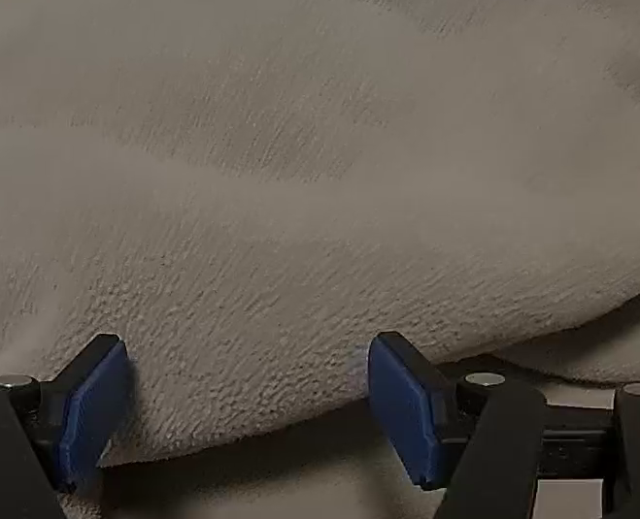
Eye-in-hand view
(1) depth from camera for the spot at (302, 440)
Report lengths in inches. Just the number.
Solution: 9.1
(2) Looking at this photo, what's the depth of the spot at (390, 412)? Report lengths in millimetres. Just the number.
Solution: 125
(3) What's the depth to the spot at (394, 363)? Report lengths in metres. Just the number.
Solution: 0.126
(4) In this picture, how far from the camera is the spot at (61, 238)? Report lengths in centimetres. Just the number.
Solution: 20.3
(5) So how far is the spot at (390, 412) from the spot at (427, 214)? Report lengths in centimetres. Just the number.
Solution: 9.9
